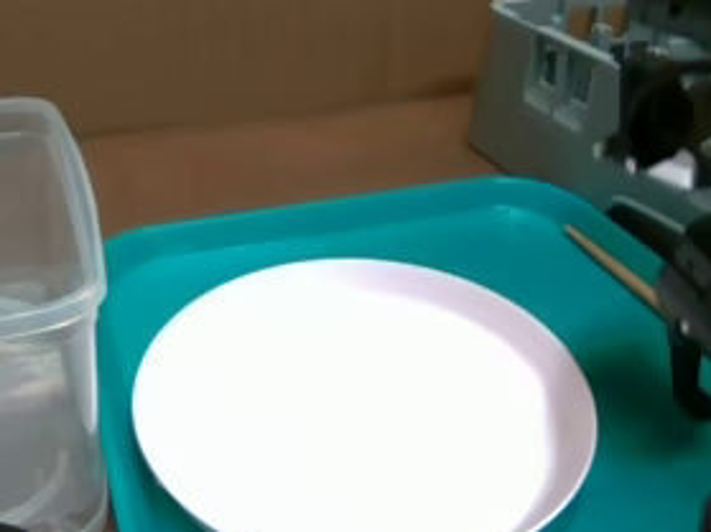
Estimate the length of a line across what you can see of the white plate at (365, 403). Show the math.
True size: about 18.4 cm
Edge pixels: (142, 444), (584, 382)
Apparent size = sqrt((584 - 142)^2 + (444 - 382)^2) = 446 px
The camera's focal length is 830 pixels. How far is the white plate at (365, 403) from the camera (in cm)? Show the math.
Distance = focal length * true size / apparent size = 830 * 18.4 / 446 = 34.2 cm
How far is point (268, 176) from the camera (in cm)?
56.0
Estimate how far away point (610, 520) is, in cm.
31.0
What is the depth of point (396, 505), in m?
0.31
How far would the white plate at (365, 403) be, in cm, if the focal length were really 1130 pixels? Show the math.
Distance = focal length * true size / apparent size = 1130 * 18.4 / 446 = 46.6 cm
